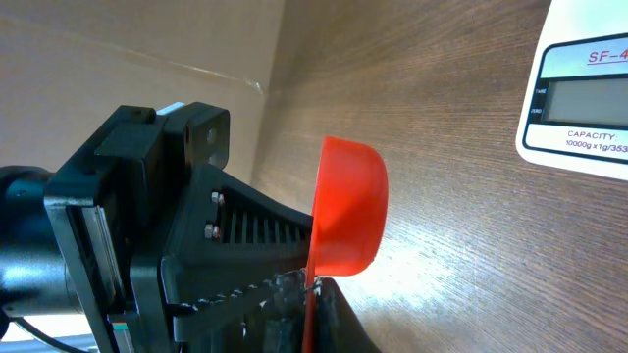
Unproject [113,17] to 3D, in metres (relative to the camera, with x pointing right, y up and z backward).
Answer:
(-0.451, 0.363, -0.719)

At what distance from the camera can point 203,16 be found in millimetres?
780

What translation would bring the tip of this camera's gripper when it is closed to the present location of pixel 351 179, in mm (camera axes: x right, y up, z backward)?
(15, 33, -22)

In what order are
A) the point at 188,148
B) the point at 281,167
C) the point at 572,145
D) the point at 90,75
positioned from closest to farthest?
the point at 188,148
the point at 572,145
the point at 281,167
the point at 90,75

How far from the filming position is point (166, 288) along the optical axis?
105mm

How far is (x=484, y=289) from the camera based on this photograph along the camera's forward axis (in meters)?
0.207

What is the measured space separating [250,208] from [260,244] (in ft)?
0.079

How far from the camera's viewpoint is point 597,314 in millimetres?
152

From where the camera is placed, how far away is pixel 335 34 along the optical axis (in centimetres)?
50.1

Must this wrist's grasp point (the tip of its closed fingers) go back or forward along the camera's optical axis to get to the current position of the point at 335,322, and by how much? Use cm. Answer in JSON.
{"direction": "back", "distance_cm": 2.8}

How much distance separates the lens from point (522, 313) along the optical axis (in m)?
0.183

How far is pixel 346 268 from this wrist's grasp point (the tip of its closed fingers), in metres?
0.029

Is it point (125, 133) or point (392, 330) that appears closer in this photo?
point (125, 133)

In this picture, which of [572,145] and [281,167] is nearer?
[572,145]

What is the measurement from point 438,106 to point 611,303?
17.4cm

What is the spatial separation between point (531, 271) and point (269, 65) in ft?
2.602

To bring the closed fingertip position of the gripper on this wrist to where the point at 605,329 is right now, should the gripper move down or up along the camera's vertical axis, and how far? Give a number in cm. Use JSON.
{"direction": "down", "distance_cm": 3.7}

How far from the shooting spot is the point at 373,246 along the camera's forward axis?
11.7cm

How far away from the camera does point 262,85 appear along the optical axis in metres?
0.856

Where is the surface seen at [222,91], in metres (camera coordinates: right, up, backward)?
(-0.231, 0.219, -0.826)

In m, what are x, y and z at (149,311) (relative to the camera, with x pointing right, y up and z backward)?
(-0.056, -0.047, -0.109)

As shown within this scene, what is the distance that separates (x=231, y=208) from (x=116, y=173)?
5.4 cm

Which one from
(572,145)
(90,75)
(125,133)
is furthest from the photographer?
(90,75)

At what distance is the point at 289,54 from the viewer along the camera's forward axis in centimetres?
71.6

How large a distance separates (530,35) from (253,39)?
0.737 metres

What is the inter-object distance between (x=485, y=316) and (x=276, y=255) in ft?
0.523

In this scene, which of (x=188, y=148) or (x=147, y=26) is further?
(x=147, y=26)
